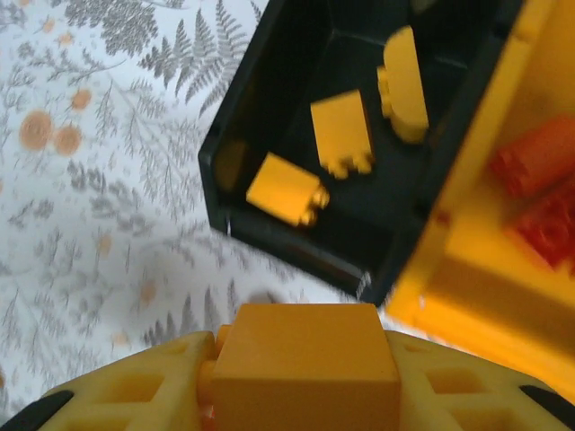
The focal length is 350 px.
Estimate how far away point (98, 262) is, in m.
0.290
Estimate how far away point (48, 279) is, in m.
0.301
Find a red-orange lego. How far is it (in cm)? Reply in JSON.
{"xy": [535, 161], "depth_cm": 18.8}
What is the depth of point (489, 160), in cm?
21.6
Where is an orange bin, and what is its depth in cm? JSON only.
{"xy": [470, 289], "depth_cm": 21.2}
